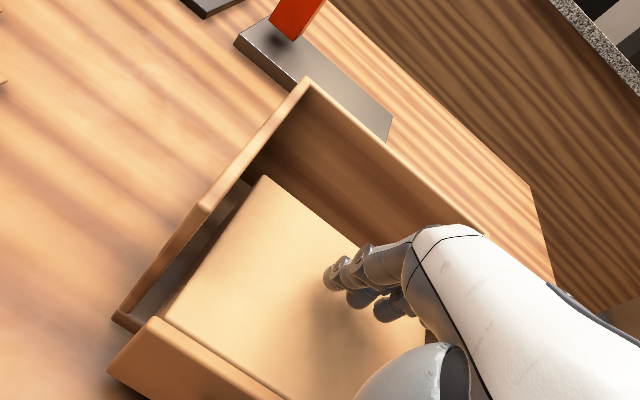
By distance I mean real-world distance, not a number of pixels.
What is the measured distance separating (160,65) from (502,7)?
1607 millimetres

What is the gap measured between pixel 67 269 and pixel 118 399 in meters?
0.08

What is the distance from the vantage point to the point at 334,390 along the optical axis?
0.645 feet

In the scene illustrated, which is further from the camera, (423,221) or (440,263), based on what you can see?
(423,221)

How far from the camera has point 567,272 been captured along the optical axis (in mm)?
2212

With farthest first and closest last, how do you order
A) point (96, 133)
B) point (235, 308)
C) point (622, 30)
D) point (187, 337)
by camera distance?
1. point (622, 30)
2. point (96, 133)
3. point (235, 308)
4. point (187, 337)

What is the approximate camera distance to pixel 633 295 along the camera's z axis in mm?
2188

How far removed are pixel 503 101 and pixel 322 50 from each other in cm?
142.6

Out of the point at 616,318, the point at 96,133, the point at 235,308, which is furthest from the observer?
the point at 616,318

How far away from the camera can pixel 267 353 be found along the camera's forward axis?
0.611 feet

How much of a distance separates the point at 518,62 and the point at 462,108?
284mm

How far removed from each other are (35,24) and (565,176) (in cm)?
209.9

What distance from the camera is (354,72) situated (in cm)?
65.0

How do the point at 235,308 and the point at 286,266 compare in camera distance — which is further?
the point at 286,266

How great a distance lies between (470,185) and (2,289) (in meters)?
0.63

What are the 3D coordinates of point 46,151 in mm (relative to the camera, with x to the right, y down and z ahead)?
(-175, -31, 262)

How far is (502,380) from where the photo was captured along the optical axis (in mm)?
76

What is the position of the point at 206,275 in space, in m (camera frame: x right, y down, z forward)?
(-0.053, 0.035, 0.190)

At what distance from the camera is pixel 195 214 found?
0.527 feet

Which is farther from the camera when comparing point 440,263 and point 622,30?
point 622,30

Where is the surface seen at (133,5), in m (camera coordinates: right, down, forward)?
(-0.184, -0.192, 0.403)

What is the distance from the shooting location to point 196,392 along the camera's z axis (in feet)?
0.60

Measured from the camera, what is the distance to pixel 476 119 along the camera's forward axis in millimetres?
1861
